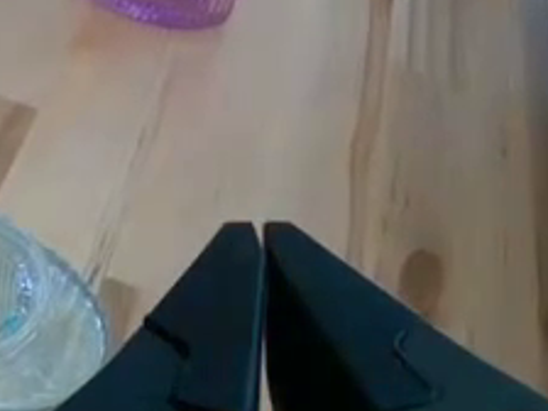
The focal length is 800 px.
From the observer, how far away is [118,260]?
270 mm

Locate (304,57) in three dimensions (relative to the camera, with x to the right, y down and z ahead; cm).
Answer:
(1.3, -6.6, 35.2)

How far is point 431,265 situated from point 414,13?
14.1 cm

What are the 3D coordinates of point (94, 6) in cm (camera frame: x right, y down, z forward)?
(-7.7, -8.5, 32.9)

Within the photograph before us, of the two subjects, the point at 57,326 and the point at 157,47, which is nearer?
the point at 57,326

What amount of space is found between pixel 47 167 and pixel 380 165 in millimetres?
134

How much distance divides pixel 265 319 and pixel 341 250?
21.7cm

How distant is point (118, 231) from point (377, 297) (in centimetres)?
20.4

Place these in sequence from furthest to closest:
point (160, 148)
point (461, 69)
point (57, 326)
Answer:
point (461, 69) → point (160, 148) → point (57, 326)

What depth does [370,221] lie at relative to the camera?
0.31 metres

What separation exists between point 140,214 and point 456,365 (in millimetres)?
223

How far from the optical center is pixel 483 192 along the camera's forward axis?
13.41 inches

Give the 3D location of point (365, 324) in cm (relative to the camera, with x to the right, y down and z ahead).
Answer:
(0.8, 1.1, 7.6)

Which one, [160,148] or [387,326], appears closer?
[387,326]

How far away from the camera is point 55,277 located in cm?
18.3

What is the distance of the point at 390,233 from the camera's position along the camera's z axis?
314 millimetres

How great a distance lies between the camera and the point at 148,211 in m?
0.28

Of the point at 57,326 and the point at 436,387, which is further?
the point at 57,326

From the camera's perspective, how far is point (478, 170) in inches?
13.65

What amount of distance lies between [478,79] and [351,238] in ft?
0.40

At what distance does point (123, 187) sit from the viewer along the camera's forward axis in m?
0.29

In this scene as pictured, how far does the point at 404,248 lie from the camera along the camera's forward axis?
0.31 metres

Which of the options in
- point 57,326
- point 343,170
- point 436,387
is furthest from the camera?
point 343,170
